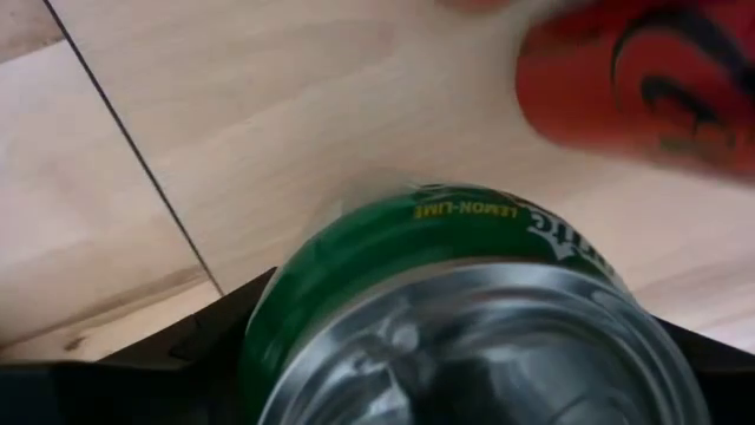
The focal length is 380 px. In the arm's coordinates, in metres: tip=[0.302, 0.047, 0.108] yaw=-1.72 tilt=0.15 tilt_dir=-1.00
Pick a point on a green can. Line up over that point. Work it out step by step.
Green can: at (450, 255)
Going straight down, the gripper lands at: (379, 213)
Offset right in the image ≈ -0.005 m (measured parallel to the ground, though from here the point appears right of the landing spot)
Offset up in the image ≈ 0.025 m (measured parallel to the ground, though from here the point appears below the landing spot)
Image right, in the arm's axes = (cos(yaw), sin(yaw)) = (cos(-1.72), sin(-1.72)) = (-0.149, -0.989)
Image up, in the arm's axes = (-sin(yaw), cos(yaw)) = (0.989, -0.149)
Move = offset right × image right + offset up × image up = -0.005 × (-0.149, -0.989) + 0.025 × (0.989, -0.149) = (0.025, 0.001) m
New position = tip + move = (0.302, 0.047) + (0.025, 0.001) = (0.327, 0.048) m
Distance to move = √(0.025² + 0.001²) = 0.025 m
Lined up to begin with (within 0.02 m)? 0.025 ≥ 0.02, so no
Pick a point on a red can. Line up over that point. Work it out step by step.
Red can: at (635, 70)
Going straight down, the gripper lands at: (379, 213)
Offset right in the image ≈ 0.064 m
Offset up in the image ≈ 0.057 m
Image right, in the arm's axes = (cos(yaw), sin(yaw)) = (cos(-1.72), sin(-1.72)) = (-0.149, -0.989)
Image up, in the arm's axes = (-sin(yaw), cos(yaw)) = (0.989, -0.149)
Move = offset right × image right + offset up × image up = 0.064 × (-0.149, -0.989) + 0.057 × (0.989, -0.149) = (0.047, -0.072) m
New position = tip + move = (0.302, 0.047) + (0.047, -0.072) = (0.349, -0.025) m
Distance to move = √(0.047² + (-0.072)²) = 0.086 m
Lined up to begin with (within 0.02 m)? 0.086 ≥ 0.02, so no
